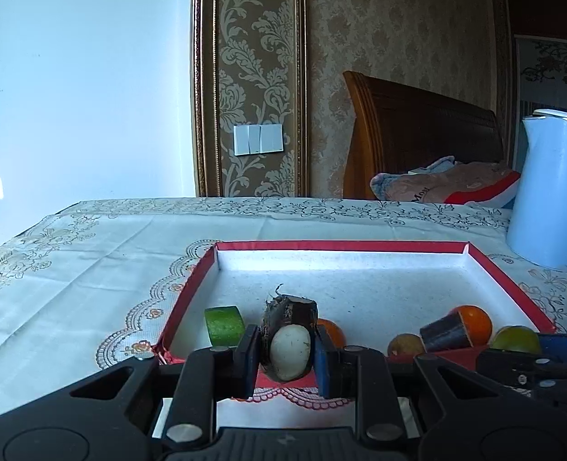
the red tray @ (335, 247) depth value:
38.8 centimetres
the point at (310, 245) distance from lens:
38.9 centimetres
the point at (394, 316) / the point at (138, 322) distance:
24.5 centimetres
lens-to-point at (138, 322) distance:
29.7 centimetres
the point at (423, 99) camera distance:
152.9 centimetres
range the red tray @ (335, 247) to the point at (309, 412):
21.4 centimetres
